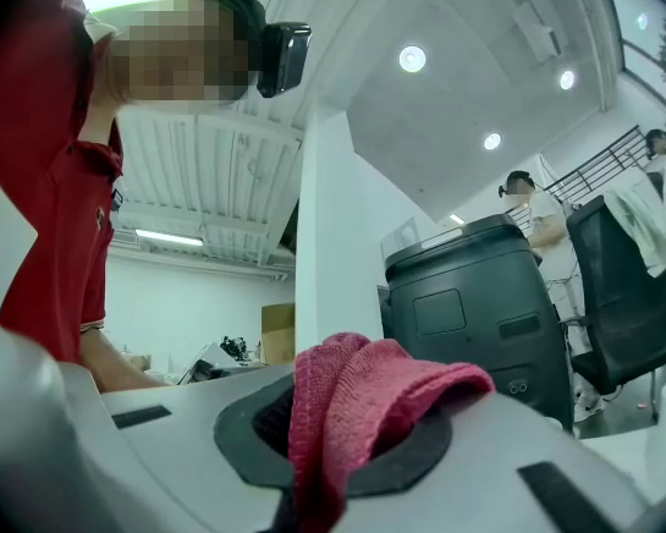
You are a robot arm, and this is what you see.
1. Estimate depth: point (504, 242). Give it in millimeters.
The camera is 422 millimeters from point (504, 242).
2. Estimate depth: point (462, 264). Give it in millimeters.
The camera is 491 millimeters from point (462, 264).
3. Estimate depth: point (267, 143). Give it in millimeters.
The camera is 1719 millimeters from point (267, 143).
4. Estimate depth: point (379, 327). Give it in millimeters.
The camera is 592 millimeters from point (379, 327).
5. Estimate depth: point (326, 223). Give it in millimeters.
The camera is 658 millimeters from point (326, 223).
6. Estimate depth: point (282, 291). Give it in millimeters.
The camera is 4098 millimeters from point (282, 291).
